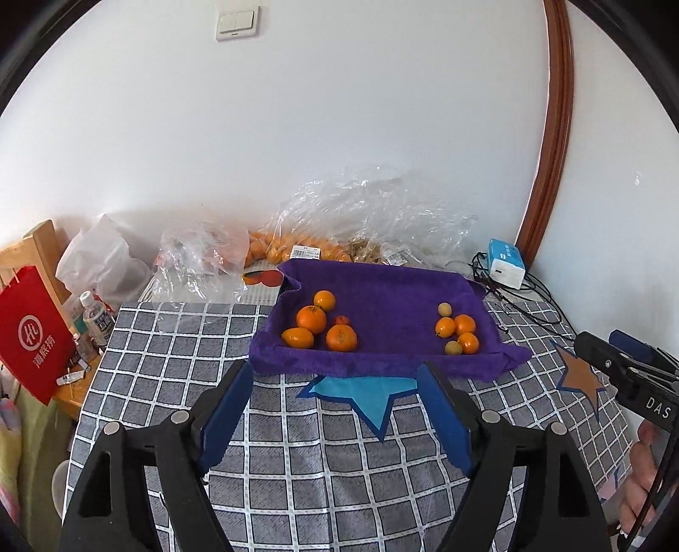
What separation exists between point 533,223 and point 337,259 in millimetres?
586

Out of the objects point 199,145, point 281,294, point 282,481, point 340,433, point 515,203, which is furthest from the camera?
point 515,203

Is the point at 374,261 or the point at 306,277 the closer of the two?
the point at 306,277

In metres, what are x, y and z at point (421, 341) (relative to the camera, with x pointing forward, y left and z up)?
(0.371, -0.127, -0.069)

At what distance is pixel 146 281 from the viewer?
51.0 centimetres

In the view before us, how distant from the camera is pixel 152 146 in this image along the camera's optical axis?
1.335ft

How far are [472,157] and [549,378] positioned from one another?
50.7 cm

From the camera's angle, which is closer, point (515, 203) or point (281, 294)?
point (281, 294)

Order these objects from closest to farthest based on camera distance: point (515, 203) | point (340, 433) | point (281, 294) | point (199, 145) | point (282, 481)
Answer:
point (282, 481)
point (340, 433)
point (281, 294)
point (199, 145)
point (515, 203)

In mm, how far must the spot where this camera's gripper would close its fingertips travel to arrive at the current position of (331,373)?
195

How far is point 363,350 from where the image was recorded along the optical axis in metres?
0.35

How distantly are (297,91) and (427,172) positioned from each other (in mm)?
335

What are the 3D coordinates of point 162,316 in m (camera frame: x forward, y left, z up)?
(0.347, 0.273, -0.034)

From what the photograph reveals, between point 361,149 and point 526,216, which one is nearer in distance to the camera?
point 361,149

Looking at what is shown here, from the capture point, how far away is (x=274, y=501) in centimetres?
18.7

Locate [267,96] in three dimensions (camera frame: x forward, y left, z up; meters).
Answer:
(0.395, 0.135, 0.393)

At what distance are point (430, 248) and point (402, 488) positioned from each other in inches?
18.83

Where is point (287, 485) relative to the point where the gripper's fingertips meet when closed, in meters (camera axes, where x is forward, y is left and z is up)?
(0.072, 0.047, -0.151)

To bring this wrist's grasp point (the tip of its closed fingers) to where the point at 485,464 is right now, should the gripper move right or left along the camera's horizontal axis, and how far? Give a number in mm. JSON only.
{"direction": "right", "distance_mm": 41}

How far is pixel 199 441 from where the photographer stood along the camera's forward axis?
60 mm

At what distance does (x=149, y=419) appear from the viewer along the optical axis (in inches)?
8.91

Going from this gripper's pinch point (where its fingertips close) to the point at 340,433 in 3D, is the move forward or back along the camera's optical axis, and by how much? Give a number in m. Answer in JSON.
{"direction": "forward", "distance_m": 0.128}

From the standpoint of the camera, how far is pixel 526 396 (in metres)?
0.29

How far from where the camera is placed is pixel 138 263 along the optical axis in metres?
0.50

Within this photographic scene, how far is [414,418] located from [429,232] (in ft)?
1.29

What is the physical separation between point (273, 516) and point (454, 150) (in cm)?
71.0

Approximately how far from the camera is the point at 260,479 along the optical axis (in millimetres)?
204
